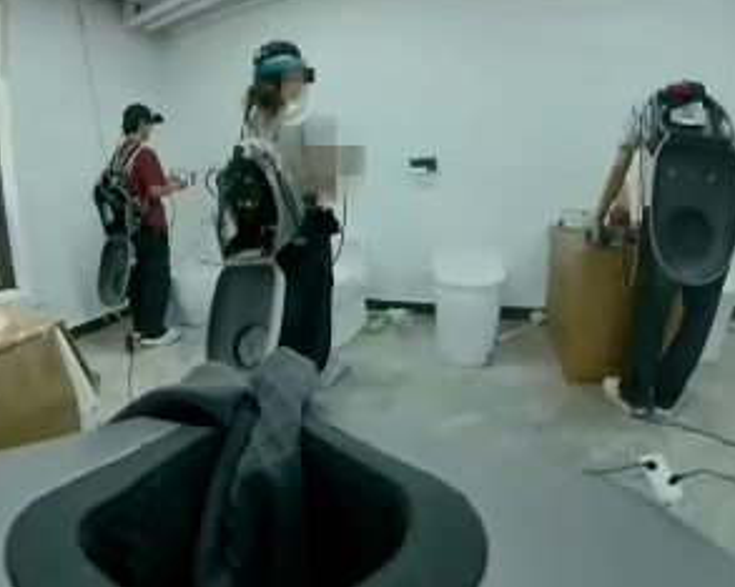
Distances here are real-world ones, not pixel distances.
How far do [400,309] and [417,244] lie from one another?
0.459 meters

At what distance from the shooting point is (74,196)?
2085 millimetres

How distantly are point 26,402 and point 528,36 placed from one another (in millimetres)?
3026

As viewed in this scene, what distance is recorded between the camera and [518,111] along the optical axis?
222.5 centimetres

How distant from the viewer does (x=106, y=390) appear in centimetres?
168.7

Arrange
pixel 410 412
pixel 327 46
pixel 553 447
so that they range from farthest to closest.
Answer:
1. pixel 327 46
2. pixel 410 412
3. pixel 553 447

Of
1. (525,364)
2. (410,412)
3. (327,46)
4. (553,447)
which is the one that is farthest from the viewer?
(327,46)

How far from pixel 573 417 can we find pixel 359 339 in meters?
1.249

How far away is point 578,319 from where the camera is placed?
1812 millimetres

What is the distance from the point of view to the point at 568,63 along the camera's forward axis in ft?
6.739

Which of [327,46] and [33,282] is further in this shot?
[327,46]

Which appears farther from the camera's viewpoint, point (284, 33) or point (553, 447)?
point (284, 33)

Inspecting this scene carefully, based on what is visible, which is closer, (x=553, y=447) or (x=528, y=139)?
(x=553, y=447)

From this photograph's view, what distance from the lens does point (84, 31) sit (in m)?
1.852

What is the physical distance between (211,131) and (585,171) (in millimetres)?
2775

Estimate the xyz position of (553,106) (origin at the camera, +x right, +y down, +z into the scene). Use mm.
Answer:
(1199, -1085, 2162)

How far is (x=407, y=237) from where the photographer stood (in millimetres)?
2656

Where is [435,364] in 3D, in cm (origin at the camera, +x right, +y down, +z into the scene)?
(36.3, 38.1, 210.2)

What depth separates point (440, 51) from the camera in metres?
2.208

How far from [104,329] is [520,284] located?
2949mm

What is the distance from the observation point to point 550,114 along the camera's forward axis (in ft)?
7.163

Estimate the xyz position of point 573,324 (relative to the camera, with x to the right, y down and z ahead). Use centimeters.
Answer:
(99.7, 17.1, 185.4)

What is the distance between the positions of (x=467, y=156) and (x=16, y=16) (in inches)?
125.79
